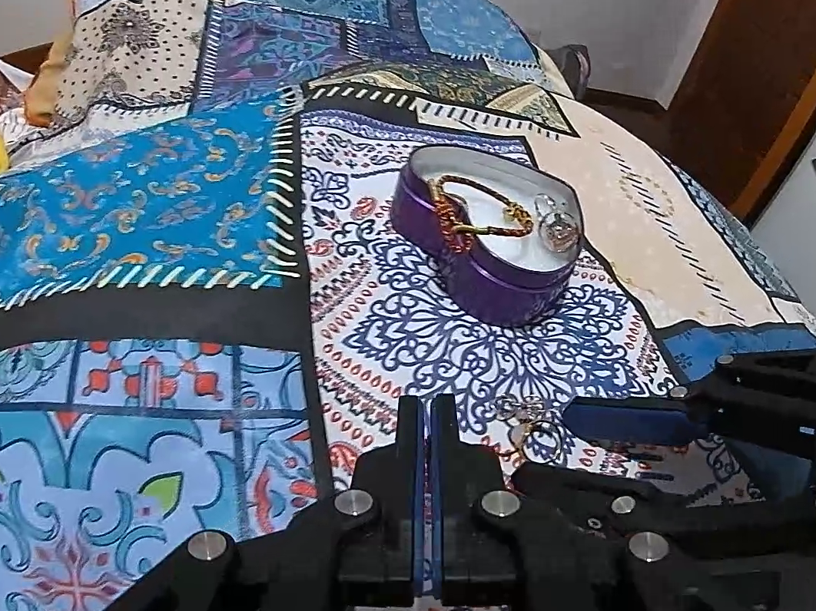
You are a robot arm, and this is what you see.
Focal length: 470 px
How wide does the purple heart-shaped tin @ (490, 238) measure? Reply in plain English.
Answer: The purple heart-shaped tin @ (490, 238) measures 9.2 cm across.
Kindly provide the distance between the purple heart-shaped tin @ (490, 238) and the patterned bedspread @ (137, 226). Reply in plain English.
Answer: The estimated distance from the patterned bedspread @ (137, 226) to the purple heart-shaped tin @ (490, 238) is 17.7 cm.
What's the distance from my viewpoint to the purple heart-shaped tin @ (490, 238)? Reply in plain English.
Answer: In this image, the depth of the purple heart-shaped tin @ (490, 238) is roughly 21.1 cm.
